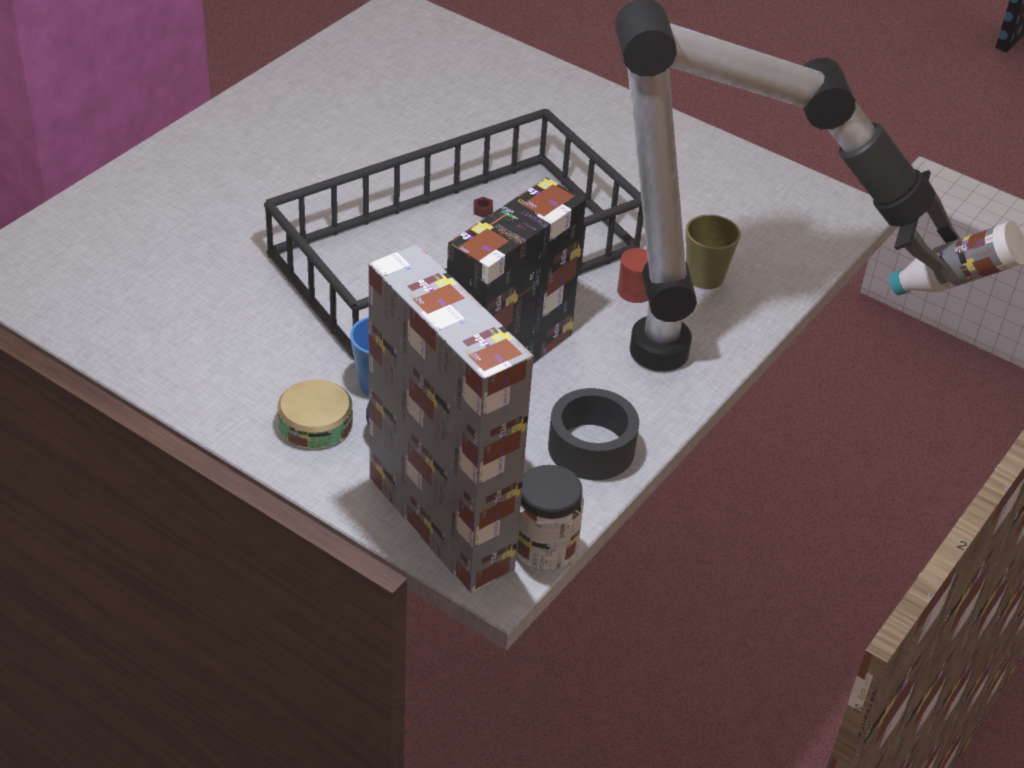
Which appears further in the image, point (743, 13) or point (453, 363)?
point (743, 13)

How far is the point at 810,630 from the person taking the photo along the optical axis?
2.612 metres

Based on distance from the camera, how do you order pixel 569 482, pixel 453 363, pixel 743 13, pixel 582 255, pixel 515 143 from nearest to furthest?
pixel 453 363, pixel 569 482, pixel 582 255, pixel 515 143, pixel 743 13

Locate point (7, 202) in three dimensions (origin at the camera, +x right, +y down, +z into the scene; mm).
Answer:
(-940, -338, 3073)

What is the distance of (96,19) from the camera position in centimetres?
288.3

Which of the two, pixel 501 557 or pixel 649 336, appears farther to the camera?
pixel 649 336

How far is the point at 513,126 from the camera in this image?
7.234 ft

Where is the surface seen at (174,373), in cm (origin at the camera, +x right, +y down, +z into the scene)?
(-39.8, -1.2, 194.5)

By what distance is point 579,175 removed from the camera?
2.273m

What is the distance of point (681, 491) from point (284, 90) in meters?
0.968

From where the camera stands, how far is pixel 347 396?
6.180 ft

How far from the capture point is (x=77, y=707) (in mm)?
1970

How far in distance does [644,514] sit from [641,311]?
767 mm

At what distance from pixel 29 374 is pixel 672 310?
0.747 meters

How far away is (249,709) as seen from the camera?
66.13 inches

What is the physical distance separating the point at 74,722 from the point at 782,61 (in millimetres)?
1143

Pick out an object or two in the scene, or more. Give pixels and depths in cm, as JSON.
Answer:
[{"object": "can", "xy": [315, 413], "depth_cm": 186.1}, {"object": "cylinder", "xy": [632, 276], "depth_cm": 205.6}]

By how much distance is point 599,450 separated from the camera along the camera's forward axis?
1825mm
